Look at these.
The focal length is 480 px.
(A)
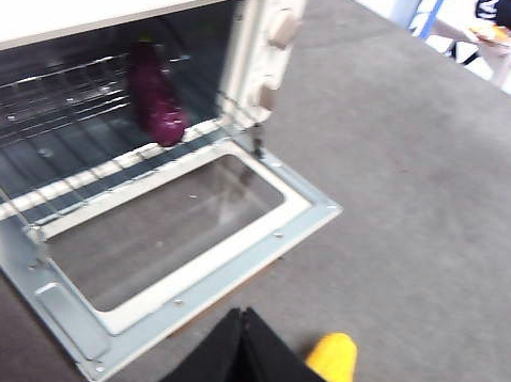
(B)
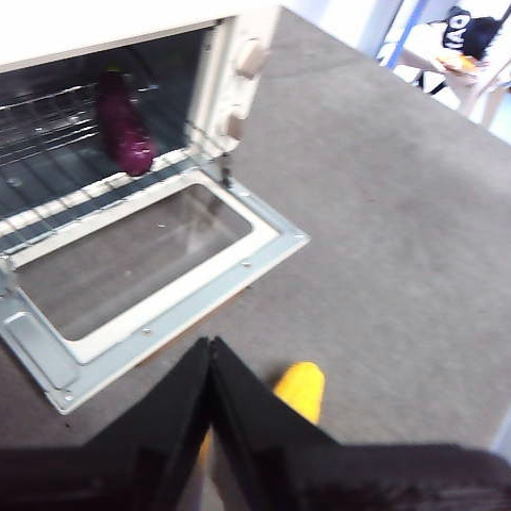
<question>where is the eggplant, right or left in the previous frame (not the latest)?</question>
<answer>left</answer>
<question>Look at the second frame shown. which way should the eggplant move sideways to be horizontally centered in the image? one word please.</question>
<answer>right</answer>
